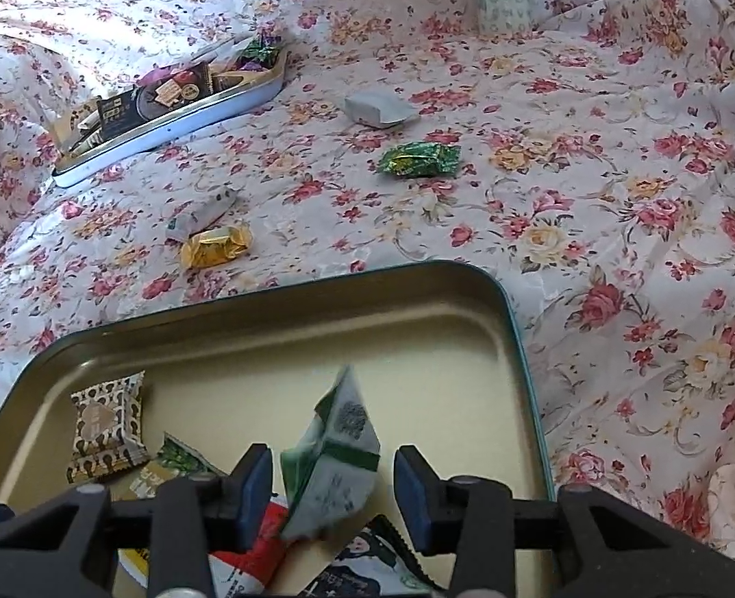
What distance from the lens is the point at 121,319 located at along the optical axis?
0.314 m

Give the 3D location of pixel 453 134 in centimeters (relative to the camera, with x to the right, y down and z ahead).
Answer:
(6.6, -12.5, 37.2)

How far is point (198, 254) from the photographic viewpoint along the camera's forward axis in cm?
31.4

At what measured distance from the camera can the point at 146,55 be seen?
24.61 inches

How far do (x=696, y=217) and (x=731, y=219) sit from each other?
0.024m

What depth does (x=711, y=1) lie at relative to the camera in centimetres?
25.8

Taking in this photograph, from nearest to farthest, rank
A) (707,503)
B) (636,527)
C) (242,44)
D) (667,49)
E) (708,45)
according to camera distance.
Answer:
(636,527) < (707,503) < (708,45) < (667,49) < (242,44)

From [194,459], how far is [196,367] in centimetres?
7.4

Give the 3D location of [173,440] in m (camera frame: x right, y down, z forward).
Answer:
(-0.095, 0.069, 0.231)

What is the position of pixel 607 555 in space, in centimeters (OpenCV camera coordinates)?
(3.6, 3.6, 6.1)

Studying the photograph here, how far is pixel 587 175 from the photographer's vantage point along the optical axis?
300mm

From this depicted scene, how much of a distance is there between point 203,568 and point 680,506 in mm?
269

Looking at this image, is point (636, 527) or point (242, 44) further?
point (242, 44)

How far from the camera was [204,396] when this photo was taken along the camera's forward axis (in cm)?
26.9

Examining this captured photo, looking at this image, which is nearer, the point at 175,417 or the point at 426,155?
the point at 175,417

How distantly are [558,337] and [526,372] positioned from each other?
6.1 cm

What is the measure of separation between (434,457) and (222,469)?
103 mm

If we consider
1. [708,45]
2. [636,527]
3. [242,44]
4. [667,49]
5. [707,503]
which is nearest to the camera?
[636,527]

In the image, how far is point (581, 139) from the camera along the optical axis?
32.3 centimetres

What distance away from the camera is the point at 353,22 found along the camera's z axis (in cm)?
61.3

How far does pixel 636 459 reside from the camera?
236mm

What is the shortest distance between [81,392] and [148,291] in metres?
0.084

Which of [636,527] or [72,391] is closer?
[636,527]
